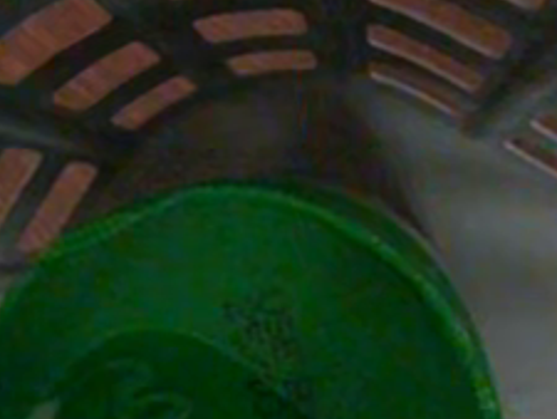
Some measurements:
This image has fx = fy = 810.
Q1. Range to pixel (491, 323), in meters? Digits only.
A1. 0.174

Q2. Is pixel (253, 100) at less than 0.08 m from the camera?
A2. No.

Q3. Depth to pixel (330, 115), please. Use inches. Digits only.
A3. 6.9

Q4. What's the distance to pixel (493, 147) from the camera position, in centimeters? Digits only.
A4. 16.9

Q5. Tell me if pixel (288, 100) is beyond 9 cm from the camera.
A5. Yes.

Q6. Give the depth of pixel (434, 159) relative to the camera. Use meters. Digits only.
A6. 0.173

